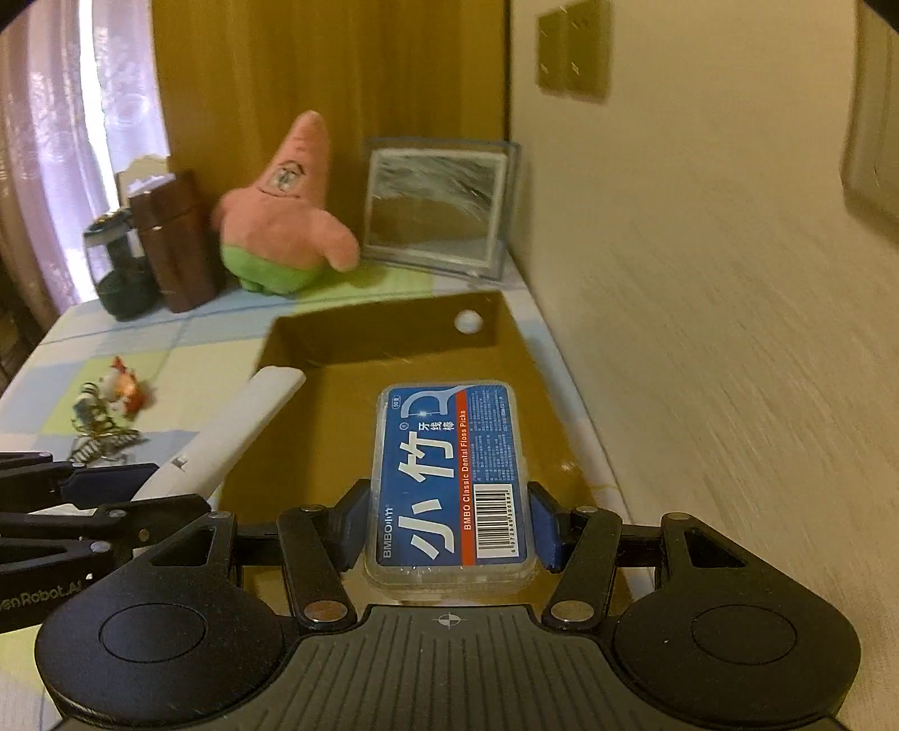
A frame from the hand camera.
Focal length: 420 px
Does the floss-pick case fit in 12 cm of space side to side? yes
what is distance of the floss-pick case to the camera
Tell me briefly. Estimated at 12.8 cm.
